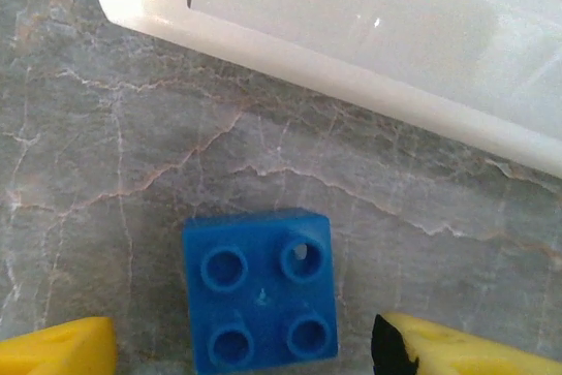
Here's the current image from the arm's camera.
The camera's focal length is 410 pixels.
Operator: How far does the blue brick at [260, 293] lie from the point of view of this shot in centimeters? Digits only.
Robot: 8.5
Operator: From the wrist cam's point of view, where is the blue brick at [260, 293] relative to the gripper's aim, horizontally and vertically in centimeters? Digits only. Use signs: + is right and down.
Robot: +0.4, -1.5
